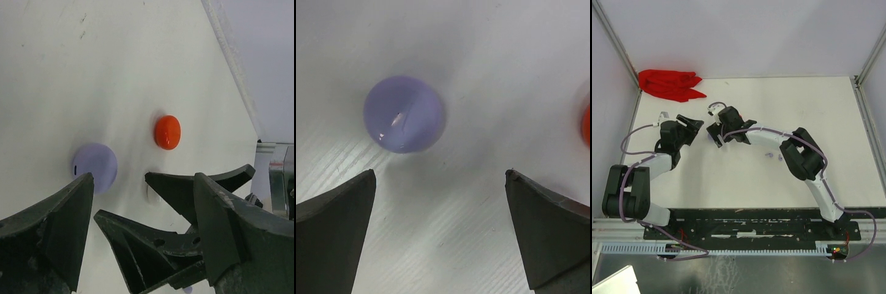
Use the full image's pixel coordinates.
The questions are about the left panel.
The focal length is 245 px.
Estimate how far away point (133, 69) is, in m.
0.29
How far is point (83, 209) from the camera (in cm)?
12.4
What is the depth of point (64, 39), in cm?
21.5
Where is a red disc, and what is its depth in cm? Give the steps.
Pixel: (167, 132)
Edges: (167, 115), (167, 150)
Size in the image = 150 - 115 = 35 px
Real size ≈ 4.8 cm
Depth = focal length * real size / size in the image = 245 * 4.8 / 35 = 33.6 cm
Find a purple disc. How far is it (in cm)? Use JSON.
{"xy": [95, 167], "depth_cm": 23.2}
